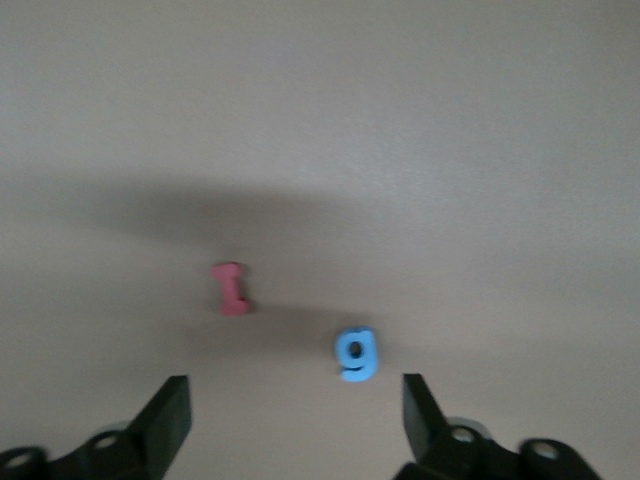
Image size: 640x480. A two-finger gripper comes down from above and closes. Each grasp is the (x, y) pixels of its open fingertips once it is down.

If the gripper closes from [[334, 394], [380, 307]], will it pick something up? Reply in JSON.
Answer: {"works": true}

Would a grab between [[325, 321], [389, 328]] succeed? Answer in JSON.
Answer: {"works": false, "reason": "slips"}

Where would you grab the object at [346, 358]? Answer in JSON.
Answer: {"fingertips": [[320, 359], [390, 345]]}

